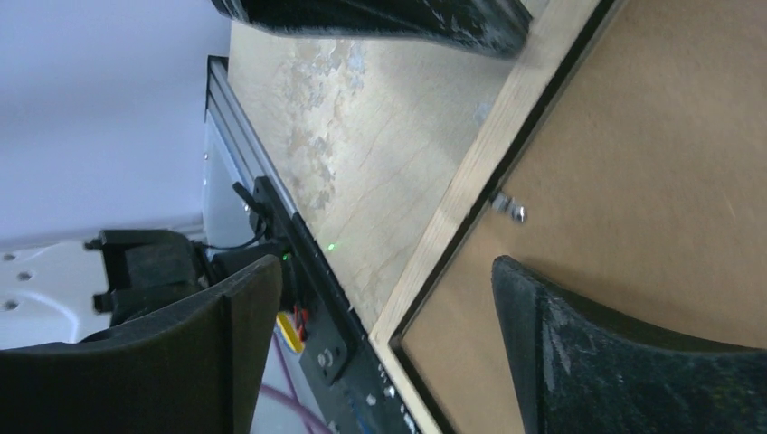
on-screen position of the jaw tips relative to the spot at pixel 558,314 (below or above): Above.
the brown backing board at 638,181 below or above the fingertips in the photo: Above.
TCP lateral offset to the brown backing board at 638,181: 7.7 cm to the right.
